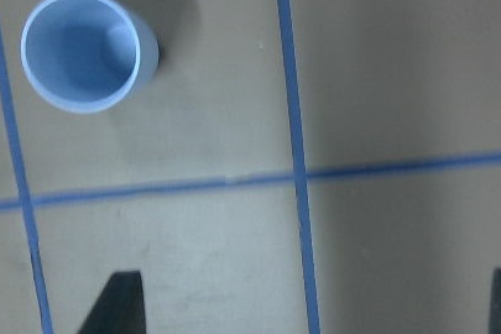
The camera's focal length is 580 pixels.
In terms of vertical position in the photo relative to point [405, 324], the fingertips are further up.
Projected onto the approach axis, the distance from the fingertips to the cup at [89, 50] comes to 323 mm.
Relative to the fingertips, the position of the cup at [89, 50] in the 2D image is higher.
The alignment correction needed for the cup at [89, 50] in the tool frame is 169 mm to the left and 46 mm up.
